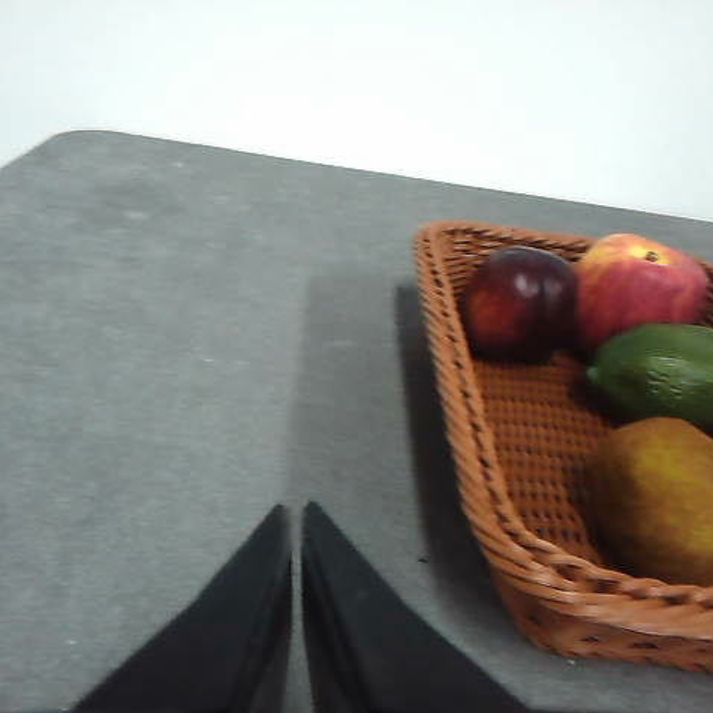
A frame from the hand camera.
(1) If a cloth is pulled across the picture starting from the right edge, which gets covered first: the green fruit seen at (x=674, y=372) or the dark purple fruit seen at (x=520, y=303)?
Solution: The green fruit.
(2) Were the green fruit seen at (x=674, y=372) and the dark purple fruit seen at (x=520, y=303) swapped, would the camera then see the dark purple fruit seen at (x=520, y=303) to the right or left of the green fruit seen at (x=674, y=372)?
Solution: Right.
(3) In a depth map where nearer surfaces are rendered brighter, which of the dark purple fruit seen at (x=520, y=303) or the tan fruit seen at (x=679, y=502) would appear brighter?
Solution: The tan fruit.
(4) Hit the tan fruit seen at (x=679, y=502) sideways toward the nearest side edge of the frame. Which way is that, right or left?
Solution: Right.
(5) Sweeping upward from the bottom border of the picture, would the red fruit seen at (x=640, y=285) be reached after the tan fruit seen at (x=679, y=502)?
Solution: Yes.
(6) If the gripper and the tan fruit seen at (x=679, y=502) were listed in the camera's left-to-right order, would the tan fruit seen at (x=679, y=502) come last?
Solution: Yes.
